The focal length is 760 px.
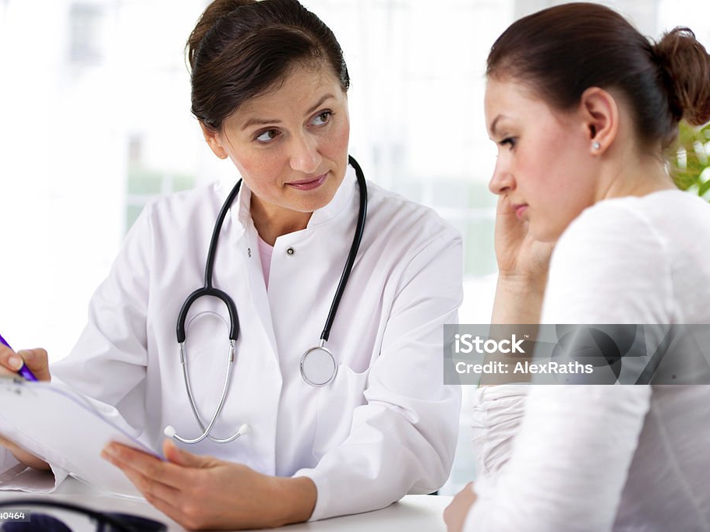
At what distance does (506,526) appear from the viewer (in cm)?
71

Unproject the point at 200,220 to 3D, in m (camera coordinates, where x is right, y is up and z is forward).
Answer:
(-0.32, 0.09, 1.56)

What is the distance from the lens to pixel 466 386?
9.32 ft

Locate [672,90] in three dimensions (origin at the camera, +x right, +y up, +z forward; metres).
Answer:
(0.37, 0.20, 0.87)

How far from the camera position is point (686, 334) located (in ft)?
2.42

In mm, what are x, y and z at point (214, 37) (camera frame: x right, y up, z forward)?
(-246, 401, 1331)

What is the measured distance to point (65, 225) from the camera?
118 inches

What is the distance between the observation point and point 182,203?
1.59 m

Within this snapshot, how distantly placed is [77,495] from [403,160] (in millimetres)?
2014

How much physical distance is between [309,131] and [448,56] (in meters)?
1.69

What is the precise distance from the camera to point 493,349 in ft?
3.87

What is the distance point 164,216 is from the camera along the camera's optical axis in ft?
5.14

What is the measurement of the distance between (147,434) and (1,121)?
199cm

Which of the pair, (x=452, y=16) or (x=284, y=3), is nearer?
(x=284, y=3)

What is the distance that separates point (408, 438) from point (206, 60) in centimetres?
73

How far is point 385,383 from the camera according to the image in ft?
4.04

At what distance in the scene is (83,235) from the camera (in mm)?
3000

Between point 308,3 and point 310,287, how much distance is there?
183 cm

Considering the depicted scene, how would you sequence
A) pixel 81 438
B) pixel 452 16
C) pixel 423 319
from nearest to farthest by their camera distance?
pixel 81 438 < pixel 423 319 < pixel 452 16

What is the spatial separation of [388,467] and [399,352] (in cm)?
20

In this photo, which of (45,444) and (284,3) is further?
(284,3)

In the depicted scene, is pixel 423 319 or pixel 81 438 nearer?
pixel 81 438

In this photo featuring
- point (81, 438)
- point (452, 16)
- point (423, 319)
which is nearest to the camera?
point (81, 438)
